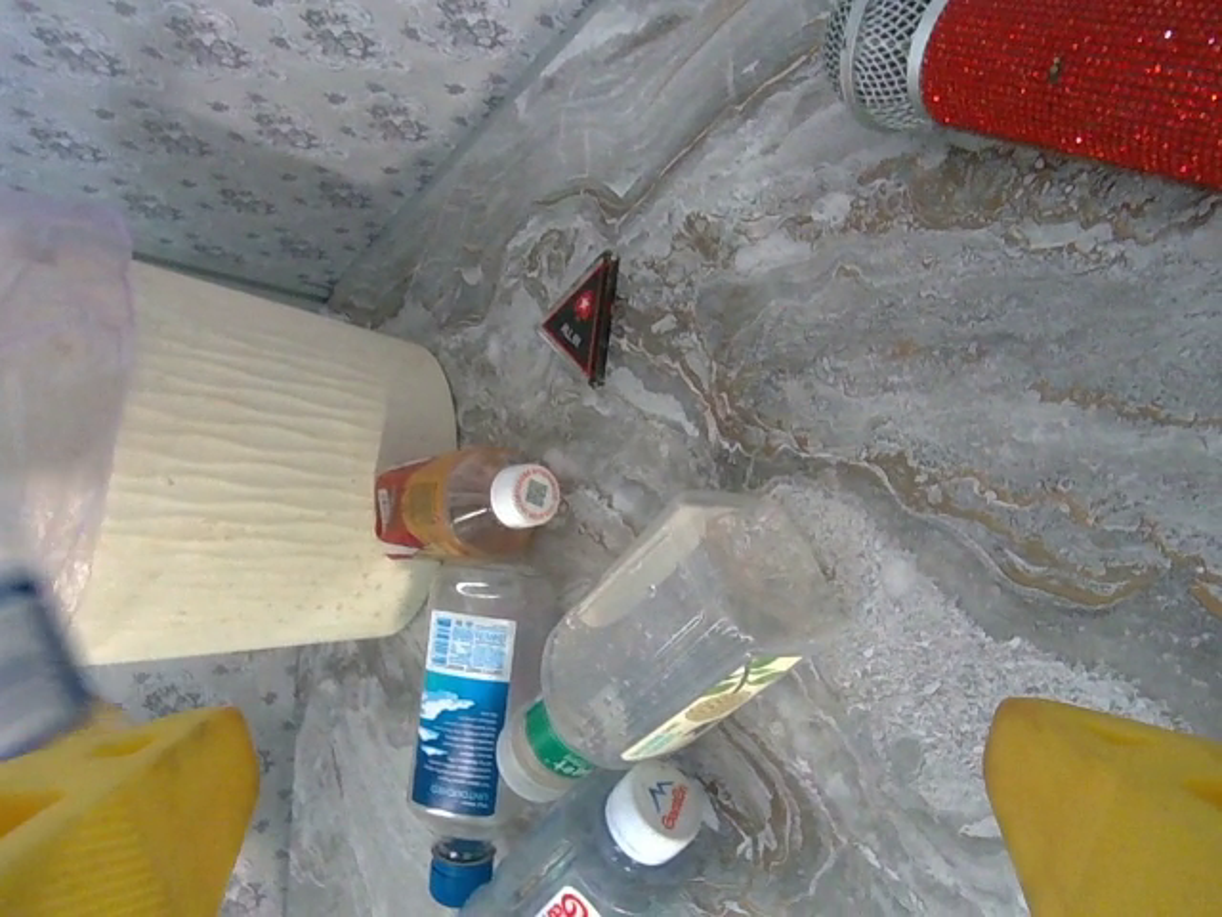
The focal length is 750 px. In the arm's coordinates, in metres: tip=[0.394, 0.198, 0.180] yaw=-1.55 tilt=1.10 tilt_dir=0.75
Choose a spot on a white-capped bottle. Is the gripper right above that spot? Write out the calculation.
White-capped bottle: at (604, 854)
Where the gripper would land: (1120, 698)
Error right in the picture ≈ -0.160 m
Error up in the picture ≈ -0.054 m
Picture right, in the arm's axes = (cos(yaw), sin(yaw)) = (cos(-1.55), sin(-1.55)) = (0.021, -1.000)
Picture up, in the arm's axes = (-sin(yaw), cos(yaw)) = (1.000, 0.021)
Move = error right × picture right + error up × picture up = -0.160 × (0.021, -1.000) + (-0.054) × (1.000, 0.021) = (-0.057, 0.159) m
Target = tip + move = (0.394, 0.198) + (-0.057, 0.159) = (0.337, 0.357) m
Length of the move = √((-0.057)² + 0.159²) = 0.169 m
Lined up (within 0.02 m)? 0.169 ≥ 0.02, so no
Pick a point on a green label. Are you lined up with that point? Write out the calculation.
Green label: at (548, 746)
Where the gripper would land: (1120, 698)
Error right in the picture ≈ -0.187 m
Error up in the picture ≈ -0.018 m
Picture right, in the arm's axes = (cos(yaw), sin(yaw)) = (cos(-1.55), sin(-1.55)) = (0.021, -1.000)
Picture up, in the arm's axes = (-sin(yaw), cos(yaw)) = (1.000, 0.021)
Move = error right × picture right + error up × picture up = -0.187 × (0.021, -1.000) + (-0.018) × (1.000, 0.021) = (-0.022, 0.187) m
Target = tip + move = (0.394, 0.198) + (-0.022, 0.187) = (0.372, 0.385) m
Length of the move = √((-0.022)² + 0.187²) = 0.188 m
Lined up (within 0.02 m)? 0.188 ≥ 0.02, so no
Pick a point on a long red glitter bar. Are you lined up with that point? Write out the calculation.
Long red glitter bar: at (1110, 81)
Where the gripper would land: (1120, 698)
Error right in the picture ≈ 0.038 m
Error up in the picture ≈ 0.137 m
Picture right, in the arm's axes = (cos(yaw), sin(yaw)) = (cos(-1.55), sin(-1.55)) = (0.021, -1.000)
Picture up, in the arm's axes = (-sin(yaw), cos(yaw)) = (1.000, 0.021)
Move = error right × picture right + error up × picture up = 0.038 × (0.021, -1.000) + 0.137 × (1.000, 0.021) = (0.138, -0.035) m
Target = tip + move = (0.394, 0.198) + (0.138, -0.035) = (0.532, 0.163) m
Length of the move = √(0.138² + (-0.035)²) = 0.142 m
Lined up (within 0.02 m)? 0.142 ≥ 0.02, so no
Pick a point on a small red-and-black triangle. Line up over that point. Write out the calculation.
Small red-and-black triangle: at (575, 329)
Where the gripper would land: (1120, 698)
Error right in the picture ≈ -0.212 m
Error up in the picture ≈ 0.180 m
Picture right, in the arm's axes = (cos(yaw), sin(yaw)) = (cos(-1.55), sin(-1.55)) = (0.021, -1.000)
Picture up, in the arm's axes = (-sin(yaw), cos(yaw)) = (1.000, 0.021)
Move = error right × picture right + error up × picture up = -0.212 × (0.021, -1.000) + 0.180 × (1.000, 0.021) = (0.176, 0.216) m
Target = tip + move = (0.394, 0.198) + (0.176, 0.216) = (0.570, 0.414) m
Length of the move = √(0.176² + 0.216²) = 0.279 m
Already lined up (within 0.02 m)? 0.279 ≥ 0.02, so no
